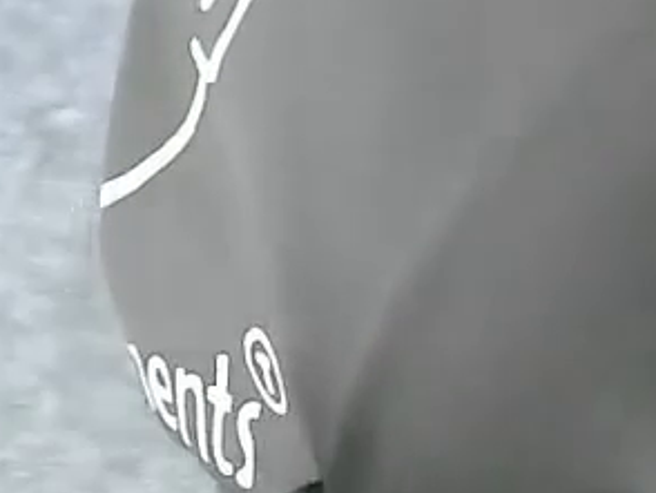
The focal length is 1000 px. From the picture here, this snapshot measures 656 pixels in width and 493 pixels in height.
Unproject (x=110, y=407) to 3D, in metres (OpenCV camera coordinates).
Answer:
(-0.057, 0.043, 0.275)

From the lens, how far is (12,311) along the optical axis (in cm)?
27.7

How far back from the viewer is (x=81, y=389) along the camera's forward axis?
275mm

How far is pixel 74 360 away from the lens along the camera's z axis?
27.6 cm

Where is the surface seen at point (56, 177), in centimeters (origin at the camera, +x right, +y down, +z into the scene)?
(-6.9, -1.7, 27.7)

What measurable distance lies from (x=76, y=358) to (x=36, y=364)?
0.034ft

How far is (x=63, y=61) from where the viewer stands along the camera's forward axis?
27.7 cm

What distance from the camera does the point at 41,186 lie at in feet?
0.908

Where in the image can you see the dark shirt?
(583, 217)

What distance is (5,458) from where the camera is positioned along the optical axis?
0.276m

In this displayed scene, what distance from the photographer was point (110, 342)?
0.903 feet

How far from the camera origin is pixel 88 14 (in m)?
0.277
